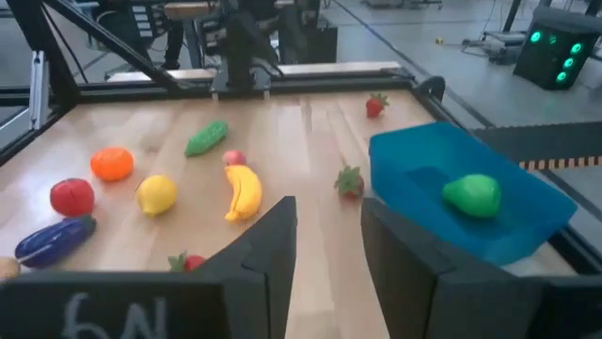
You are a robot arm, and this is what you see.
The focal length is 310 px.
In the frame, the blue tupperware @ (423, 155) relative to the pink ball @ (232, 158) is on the right.
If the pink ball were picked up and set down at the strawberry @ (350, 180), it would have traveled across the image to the right.
